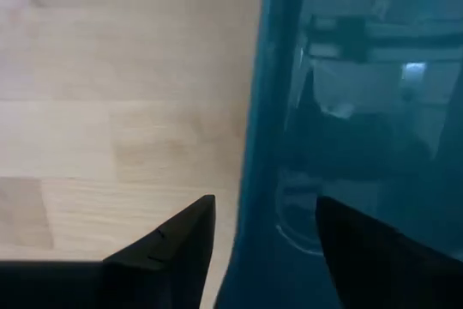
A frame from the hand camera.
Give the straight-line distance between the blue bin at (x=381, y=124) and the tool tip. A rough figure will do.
around 71mm
